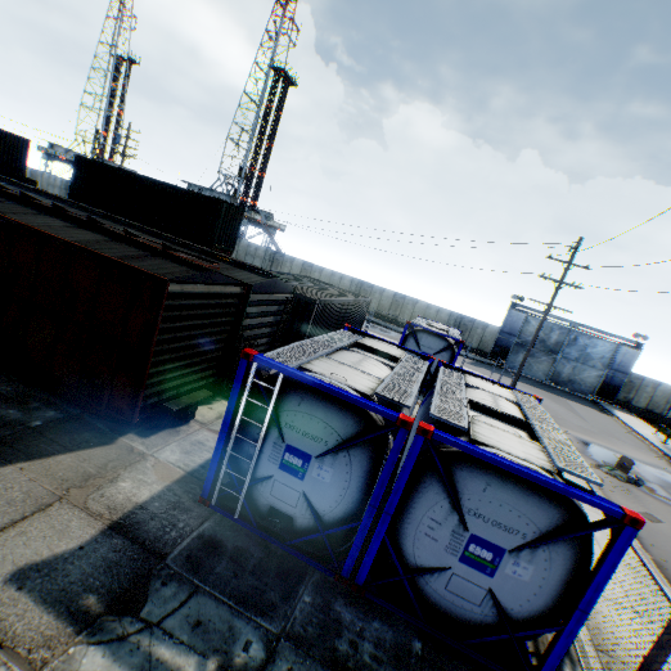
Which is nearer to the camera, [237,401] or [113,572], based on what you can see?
[113,572]

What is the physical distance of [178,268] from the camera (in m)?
8.75

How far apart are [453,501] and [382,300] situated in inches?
1559

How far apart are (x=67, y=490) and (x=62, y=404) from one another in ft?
10.1

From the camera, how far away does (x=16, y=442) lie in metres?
7.06

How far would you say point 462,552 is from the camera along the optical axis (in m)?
6.07

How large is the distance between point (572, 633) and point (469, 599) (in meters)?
1.33

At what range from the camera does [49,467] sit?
6.77 m

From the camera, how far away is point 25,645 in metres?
4.11

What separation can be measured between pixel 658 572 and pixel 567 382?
3318 cm

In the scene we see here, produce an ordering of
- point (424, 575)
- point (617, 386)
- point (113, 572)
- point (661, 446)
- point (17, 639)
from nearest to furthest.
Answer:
point (17, 639) → point (113, 572) → point (424, 575) → point (661, 446) → point (617, 386)

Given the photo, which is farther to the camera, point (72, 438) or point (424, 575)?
point (72, 438)

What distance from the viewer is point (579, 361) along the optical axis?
40.6 meters

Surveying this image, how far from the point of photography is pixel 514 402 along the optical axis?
10.3m

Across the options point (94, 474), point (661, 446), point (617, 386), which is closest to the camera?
point (94, 474)

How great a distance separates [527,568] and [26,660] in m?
6.23

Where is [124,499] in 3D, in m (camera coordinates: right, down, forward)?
(-3.62, 2.80, 6.68)

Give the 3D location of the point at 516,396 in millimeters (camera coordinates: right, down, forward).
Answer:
(4693, 1627, 11103)

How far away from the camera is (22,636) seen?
418 cm

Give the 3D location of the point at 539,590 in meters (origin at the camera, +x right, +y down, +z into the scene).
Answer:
(2.86, 3.63, 5.92)

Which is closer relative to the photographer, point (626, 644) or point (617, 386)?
point (626, 644)

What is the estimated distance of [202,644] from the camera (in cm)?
484

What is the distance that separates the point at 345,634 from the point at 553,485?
357cm
